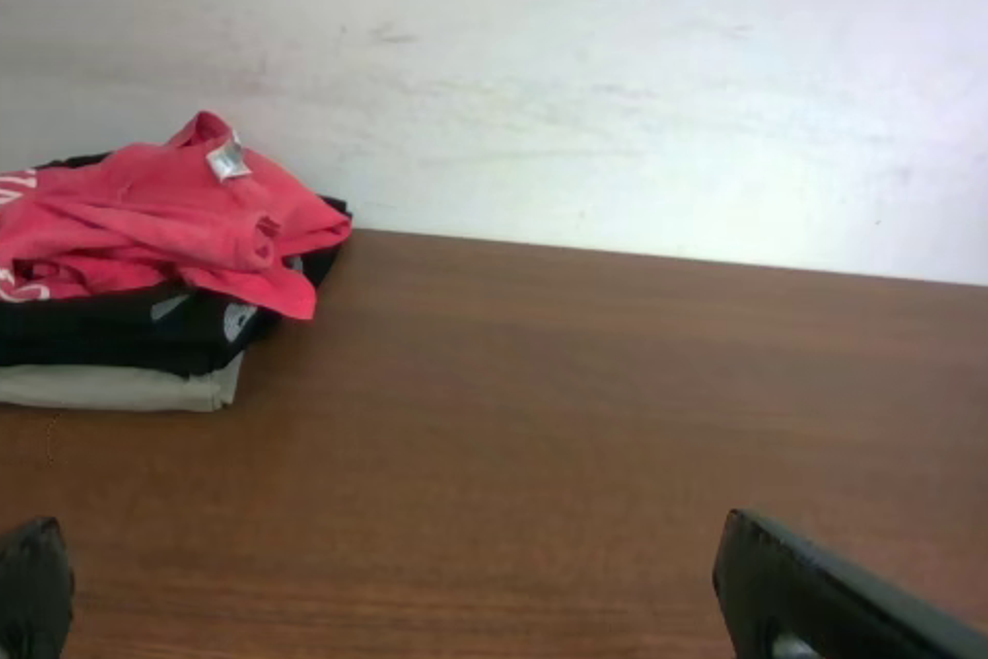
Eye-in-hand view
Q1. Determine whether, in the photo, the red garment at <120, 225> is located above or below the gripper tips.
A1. Above.

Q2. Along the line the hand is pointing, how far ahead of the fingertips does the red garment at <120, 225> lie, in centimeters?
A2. 31.1 centimeters.

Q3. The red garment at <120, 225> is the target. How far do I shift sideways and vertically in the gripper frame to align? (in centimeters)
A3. Left: 16.7 centimeters, down: 5.6 centimeters.

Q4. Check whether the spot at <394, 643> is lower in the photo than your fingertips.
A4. Yes.

